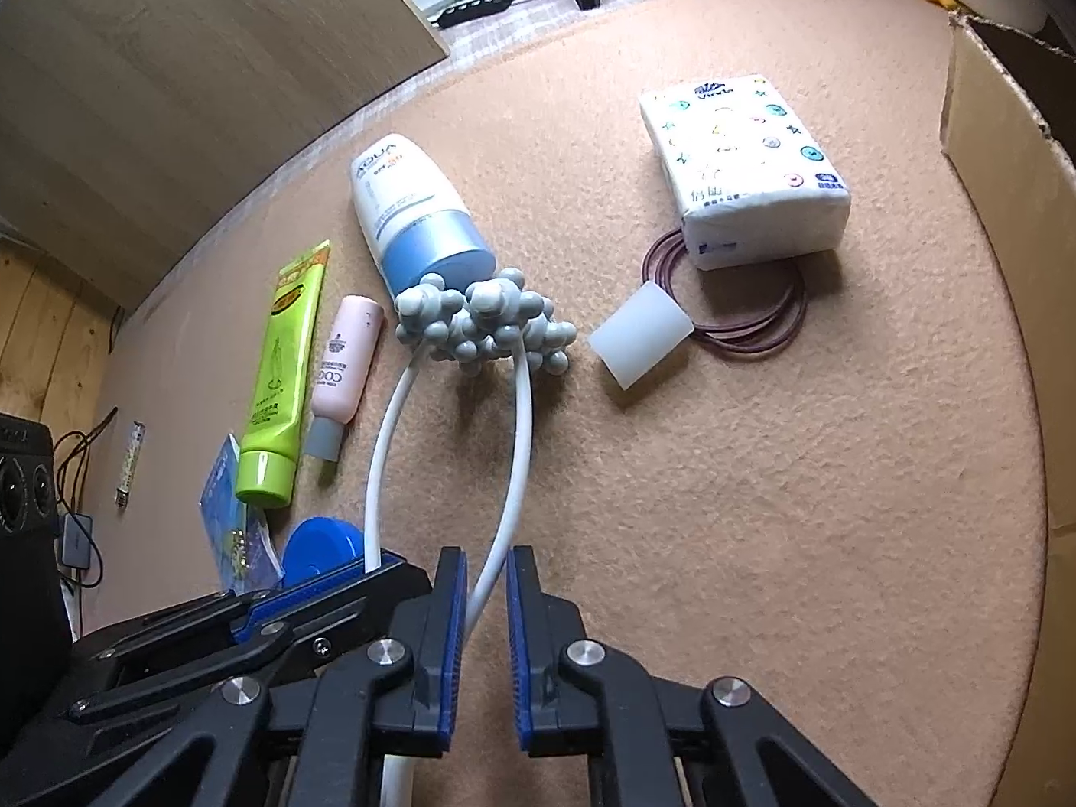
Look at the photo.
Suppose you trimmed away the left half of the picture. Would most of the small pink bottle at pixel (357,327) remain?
No
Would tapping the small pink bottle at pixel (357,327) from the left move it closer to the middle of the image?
Yes
